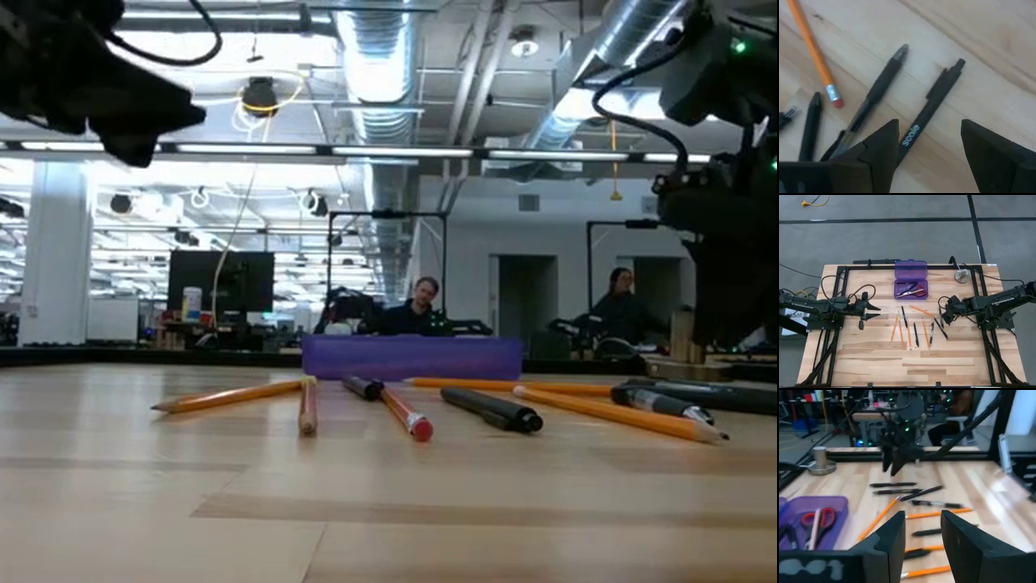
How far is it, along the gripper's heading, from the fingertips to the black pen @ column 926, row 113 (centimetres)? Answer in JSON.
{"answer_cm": 3.1}

